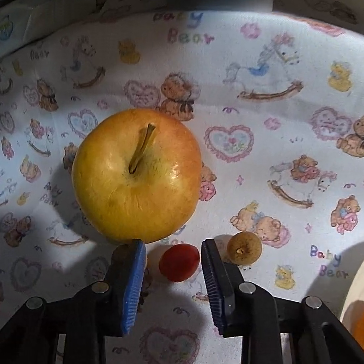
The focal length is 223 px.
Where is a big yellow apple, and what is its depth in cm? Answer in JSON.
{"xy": [136, 175], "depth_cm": 12.2}
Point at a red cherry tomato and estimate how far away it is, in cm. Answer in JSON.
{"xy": [179, 263], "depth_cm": 13.5}
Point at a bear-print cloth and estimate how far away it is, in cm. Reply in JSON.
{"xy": [282, 146], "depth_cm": 13.9}
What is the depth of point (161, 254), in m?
0.157
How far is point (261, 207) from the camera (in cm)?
16.7
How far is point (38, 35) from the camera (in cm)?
13.9
